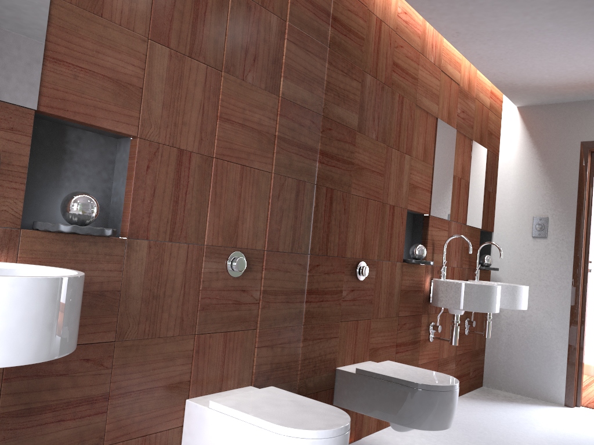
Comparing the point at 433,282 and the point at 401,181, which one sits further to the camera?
the point at 401,181

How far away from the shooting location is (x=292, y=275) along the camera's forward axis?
2.22m

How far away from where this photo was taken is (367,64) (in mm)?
2220

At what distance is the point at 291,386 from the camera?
88.2 inches

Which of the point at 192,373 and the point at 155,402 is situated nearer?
the point at 155,402

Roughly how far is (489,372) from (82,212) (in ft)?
4.65

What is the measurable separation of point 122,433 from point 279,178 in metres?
1.10

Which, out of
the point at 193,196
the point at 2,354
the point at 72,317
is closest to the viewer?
the point at 2,354

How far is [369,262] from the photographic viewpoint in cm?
211

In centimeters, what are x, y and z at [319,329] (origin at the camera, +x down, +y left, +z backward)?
(46, -10, -223)

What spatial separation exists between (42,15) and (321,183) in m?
1.28

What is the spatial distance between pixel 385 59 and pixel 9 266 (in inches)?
63.5

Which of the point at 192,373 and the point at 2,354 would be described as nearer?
the point at 2,354

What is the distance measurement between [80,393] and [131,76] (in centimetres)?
96

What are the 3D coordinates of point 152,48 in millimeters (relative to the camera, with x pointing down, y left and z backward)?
(-557, 460, -1643)

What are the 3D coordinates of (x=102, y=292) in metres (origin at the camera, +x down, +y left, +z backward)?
(0.21, 0.58, -1.54)

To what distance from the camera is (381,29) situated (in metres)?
2.19

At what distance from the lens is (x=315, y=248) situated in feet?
7.53

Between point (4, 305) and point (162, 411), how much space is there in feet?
3.03

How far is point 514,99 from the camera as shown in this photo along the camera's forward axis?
182 centimetres

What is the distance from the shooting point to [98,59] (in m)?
1.50

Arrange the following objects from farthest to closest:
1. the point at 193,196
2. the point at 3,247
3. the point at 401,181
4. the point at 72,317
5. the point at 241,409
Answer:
the point at 401,181 > the point at 193,196 > the point at 241,409 > the point at 3,247 > the point at 72,317

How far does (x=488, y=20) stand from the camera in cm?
191
